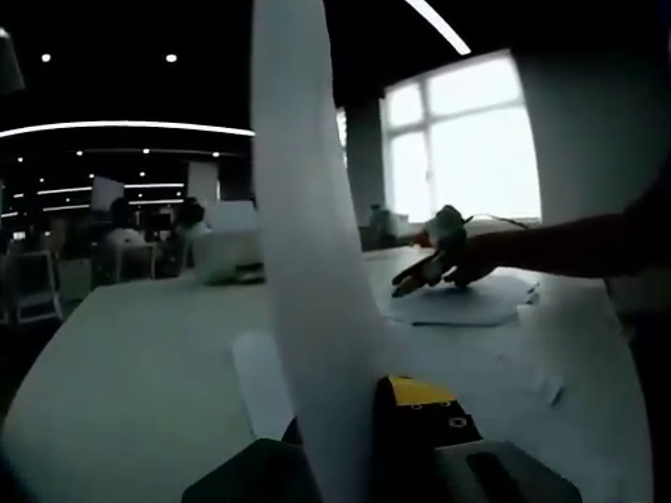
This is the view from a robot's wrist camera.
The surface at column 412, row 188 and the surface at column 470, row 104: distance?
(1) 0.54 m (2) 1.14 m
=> (2)
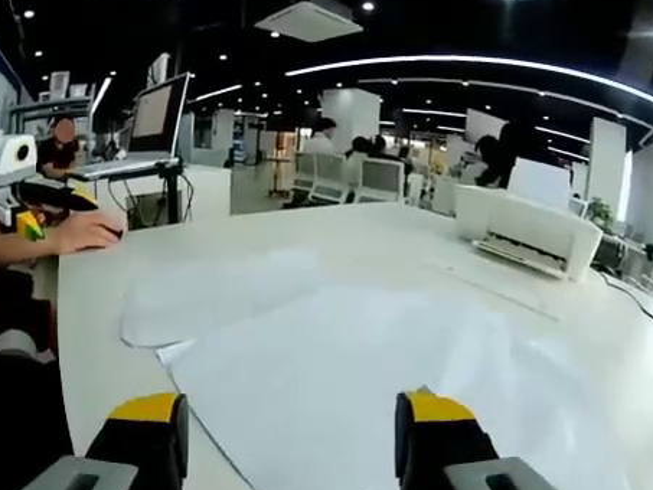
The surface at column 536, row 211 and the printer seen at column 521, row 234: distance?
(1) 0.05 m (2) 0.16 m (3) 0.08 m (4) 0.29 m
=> (3)
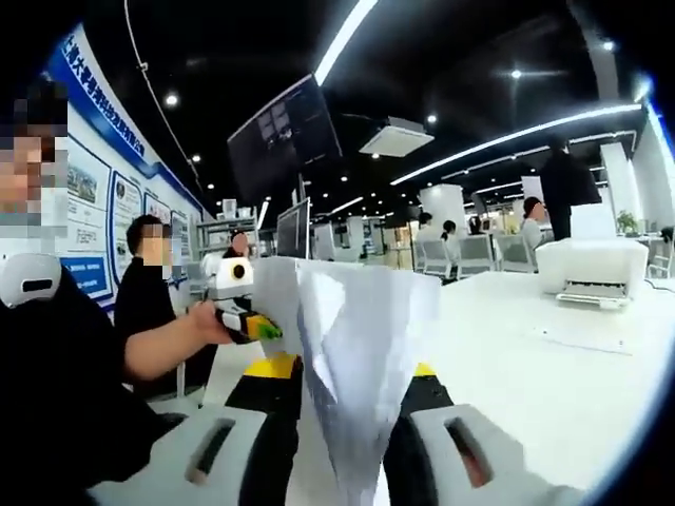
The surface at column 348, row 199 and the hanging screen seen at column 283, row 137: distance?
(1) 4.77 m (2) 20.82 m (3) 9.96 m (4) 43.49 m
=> (1)
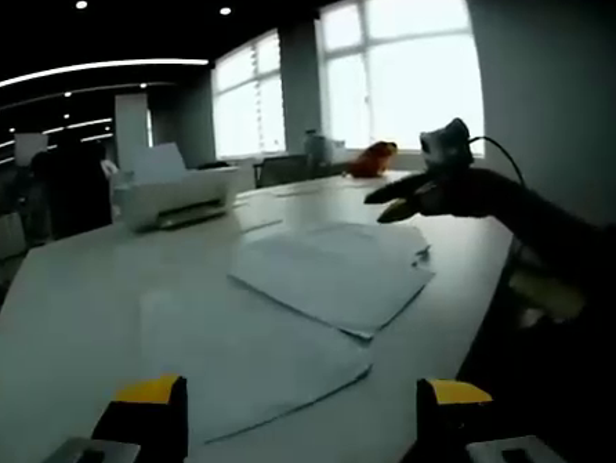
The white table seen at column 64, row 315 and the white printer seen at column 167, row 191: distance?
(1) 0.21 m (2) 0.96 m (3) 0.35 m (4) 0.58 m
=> (4)
